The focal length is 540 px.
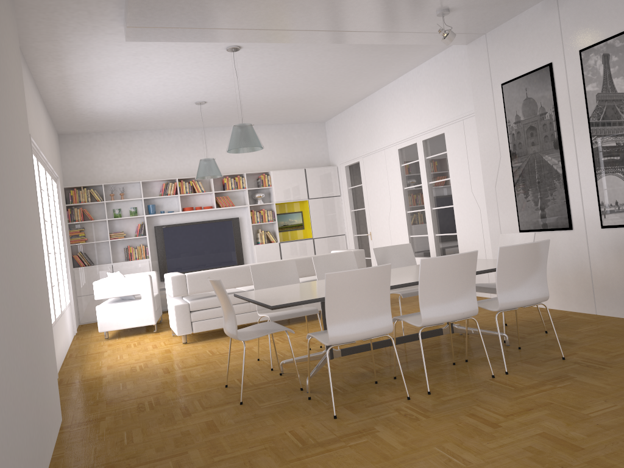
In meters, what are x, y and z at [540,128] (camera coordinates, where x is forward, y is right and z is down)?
(5.92, 2.51, -1.03)

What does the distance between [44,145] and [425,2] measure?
517 centimetres

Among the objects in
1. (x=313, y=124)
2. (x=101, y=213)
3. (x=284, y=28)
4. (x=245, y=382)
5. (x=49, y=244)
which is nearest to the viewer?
(x=245, y=382)

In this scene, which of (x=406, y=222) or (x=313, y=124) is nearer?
(x=406, y=222)

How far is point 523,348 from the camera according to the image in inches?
179

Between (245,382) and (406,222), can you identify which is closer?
(245,382)

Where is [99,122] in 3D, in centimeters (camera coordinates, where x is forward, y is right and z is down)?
(948, -373, -175)

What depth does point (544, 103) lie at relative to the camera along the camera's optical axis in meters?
5.83

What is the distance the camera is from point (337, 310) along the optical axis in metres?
3.50

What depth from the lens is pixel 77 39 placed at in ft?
18.8

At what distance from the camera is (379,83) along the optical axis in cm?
906

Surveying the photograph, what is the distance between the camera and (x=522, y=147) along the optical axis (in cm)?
620

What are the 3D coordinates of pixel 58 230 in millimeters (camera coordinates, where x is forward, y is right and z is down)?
(8354, -3915, 114)

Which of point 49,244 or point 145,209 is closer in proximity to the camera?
point 49,244

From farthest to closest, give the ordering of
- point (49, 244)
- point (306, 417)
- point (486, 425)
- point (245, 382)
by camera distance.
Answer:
point (49, 244)
point (245, 382)
point (306, 417)
point (486, 425)

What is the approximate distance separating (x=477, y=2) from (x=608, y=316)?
3.44 metres

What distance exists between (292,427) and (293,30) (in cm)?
407

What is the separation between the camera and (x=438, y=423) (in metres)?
3.16

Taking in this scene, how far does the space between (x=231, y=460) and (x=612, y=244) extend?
421 cm

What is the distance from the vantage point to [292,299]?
3935mm

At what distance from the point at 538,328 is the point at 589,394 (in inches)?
77.2

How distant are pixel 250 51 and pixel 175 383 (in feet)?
13.4

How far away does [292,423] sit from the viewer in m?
3.45
